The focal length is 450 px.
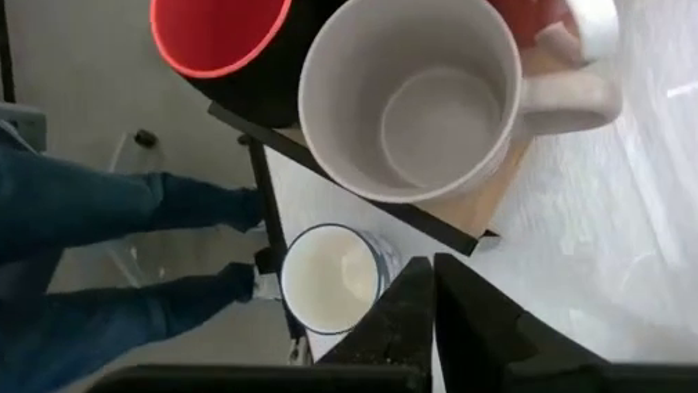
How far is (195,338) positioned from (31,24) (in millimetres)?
1509

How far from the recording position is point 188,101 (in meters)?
1.551

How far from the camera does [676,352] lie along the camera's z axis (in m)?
0.335

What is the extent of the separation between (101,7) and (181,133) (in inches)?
26.44

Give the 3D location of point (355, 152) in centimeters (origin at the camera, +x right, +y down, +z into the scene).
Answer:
(0.4, -2.4, 24.9)

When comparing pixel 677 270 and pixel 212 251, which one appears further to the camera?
pixel 212 251

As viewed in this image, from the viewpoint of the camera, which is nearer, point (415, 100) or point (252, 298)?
point (415, 100)

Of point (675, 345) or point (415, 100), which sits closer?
point (415, 100)

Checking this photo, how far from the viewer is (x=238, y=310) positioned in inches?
54.50

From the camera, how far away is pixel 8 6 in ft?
6.589

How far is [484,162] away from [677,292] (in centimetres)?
27.7

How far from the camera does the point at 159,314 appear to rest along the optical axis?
3.040 ft

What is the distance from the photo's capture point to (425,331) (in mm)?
66

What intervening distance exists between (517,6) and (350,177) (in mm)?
110

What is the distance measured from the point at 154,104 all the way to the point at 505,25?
164.0 centimetres

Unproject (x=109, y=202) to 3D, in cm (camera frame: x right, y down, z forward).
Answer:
(-41.4, 1.1, 80.7)

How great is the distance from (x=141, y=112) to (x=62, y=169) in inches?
37.92

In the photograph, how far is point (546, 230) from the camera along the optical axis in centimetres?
38.5

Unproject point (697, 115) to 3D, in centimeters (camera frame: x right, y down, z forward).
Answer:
(28.4, -6.6, 34.1)

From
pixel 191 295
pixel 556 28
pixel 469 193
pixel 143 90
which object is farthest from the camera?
pixel 143 90

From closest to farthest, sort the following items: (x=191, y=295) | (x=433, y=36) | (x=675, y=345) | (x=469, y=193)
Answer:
(x=433, y=36) → (x=469, y=193) → (x=675, y=345) → (x=191, y=295)

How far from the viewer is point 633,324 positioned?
350 millimetres

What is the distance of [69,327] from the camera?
0.750m
